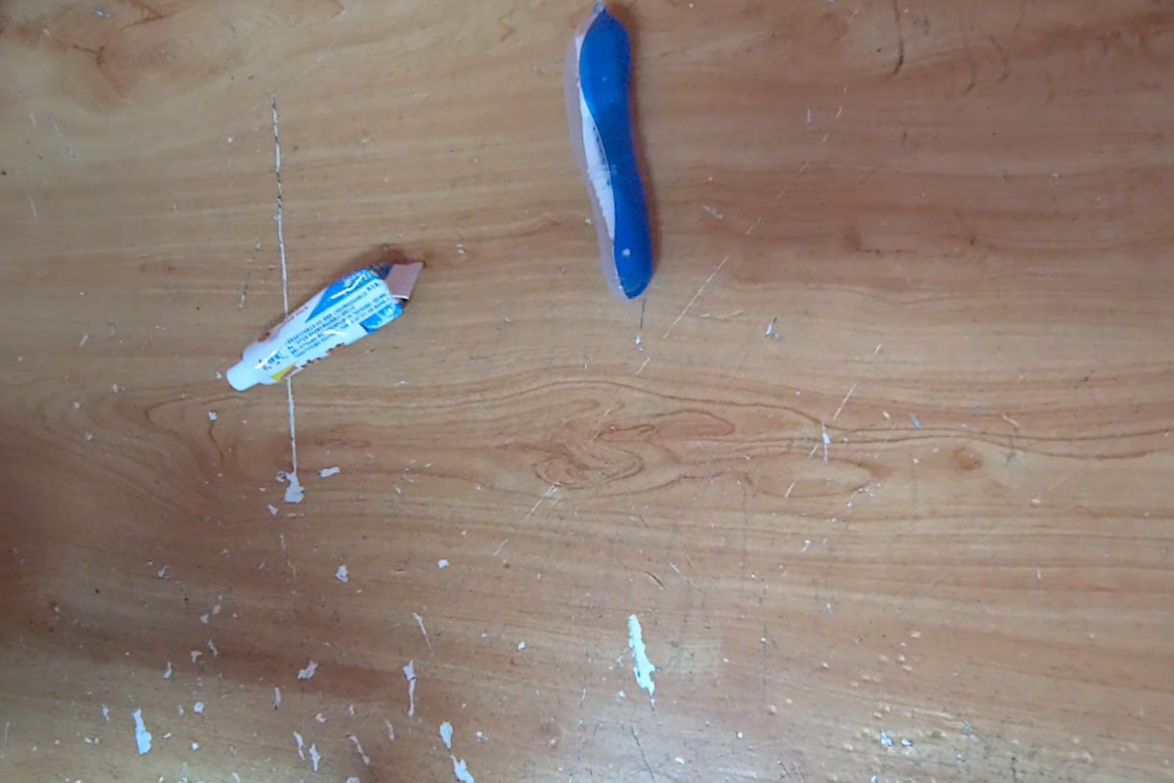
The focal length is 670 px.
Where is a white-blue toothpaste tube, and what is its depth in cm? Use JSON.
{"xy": [326, 326], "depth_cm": 28.2}
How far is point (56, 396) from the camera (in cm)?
33.1
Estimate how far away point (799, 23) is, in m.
0.261
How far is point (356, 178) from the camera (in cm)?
30.0
